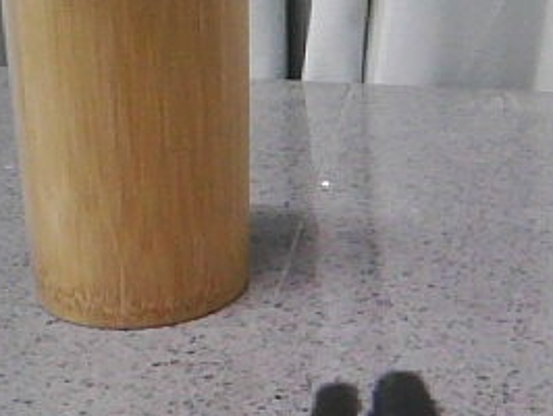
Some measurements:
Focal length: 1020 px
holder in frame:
yes
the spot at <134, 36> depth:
13 inches
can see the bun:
no
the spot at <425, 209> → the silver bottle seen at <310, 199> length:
no silver bottle visible
